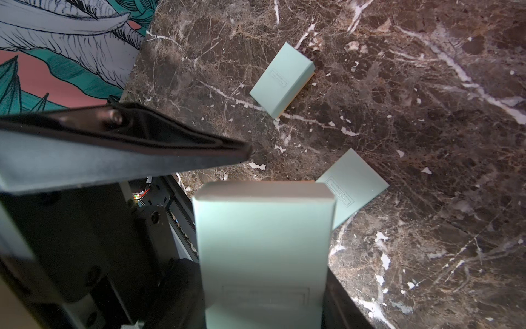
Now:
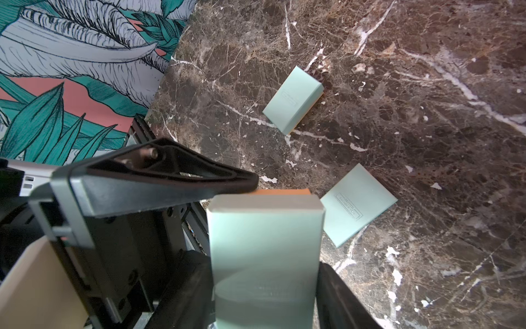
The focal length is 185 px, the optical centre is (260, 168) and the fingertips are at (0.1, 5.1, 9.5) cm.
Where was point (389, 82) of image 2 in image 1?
[382, 62]
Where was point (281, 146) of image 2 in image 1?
[270, 130]
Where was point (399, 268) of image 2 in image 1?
[387, 252]
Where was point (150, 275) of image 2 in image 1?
[125, 280]
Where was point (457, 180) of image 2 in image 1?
[447, 164]
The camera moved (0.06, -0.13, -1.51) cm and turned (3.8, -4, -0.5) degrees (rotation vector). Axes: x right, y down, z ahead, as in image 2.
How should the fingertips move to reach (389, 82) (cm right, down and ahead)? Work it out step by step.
Same point in image 1: (382, 62)
Lens distortion: small
Without the rotation = (382, 62) rotated by (-3.8, 4, 0.5) degrees = (397, 74)
Parallax in x = 397 - 389 = 8 px, too small to triangulate
Depth ≈ 22.9 cm
Right of the camera ≈ 16.0 cm
Down from the camera ≈ -10.0 cm
Offset = (right, down, depth) - fingertips = (16.0, -10.0, 22.9) - (0.1, 5.1, 9.5) = (15.9, -15.1, 13.4) cm
Between the fingers? no
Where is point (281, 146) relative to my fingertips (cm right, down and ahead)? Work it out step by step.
Same point in image 1: (270, 130)
Lens distortion: small
Without the rotation = (270, 130) rotated by (-3.8, 4, 0.5) degrees = (283, 143)
Parallax in y = 143 - 146 = -3 px, too small to triangulate
Depth ≈ 30.0 cm
Right of the camera ≈ 3.5 cm
Down from the camera ≈ -3.4 cm
Offset = (right, down, depth) - fingertips = (3.5, -3.4, 30.0) - (0.1, 5.1, 9.5) = (3.4, -8.5, 20.5) cm
Between the fingers? no
